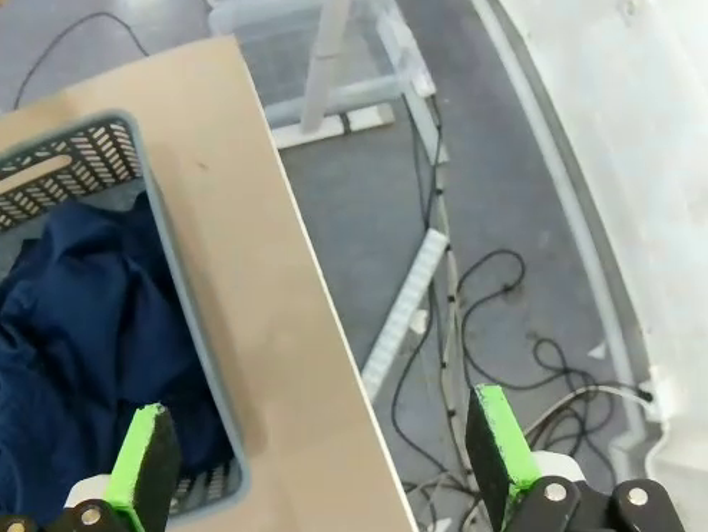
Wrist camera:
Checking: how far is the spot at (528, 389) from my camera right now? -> Approx. 4.7 feet.
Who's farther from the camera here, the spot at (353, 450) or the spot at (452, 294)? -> The spot at (452, 294).
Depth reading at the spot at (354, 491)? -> Approx. 1.5 feet.
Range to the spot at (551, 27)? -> Approx. 4.6 feet.
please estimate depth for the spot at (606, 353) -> Approx. 4.8 feet.
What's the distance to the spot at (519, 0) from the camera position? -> Approx. 4.9 feet.
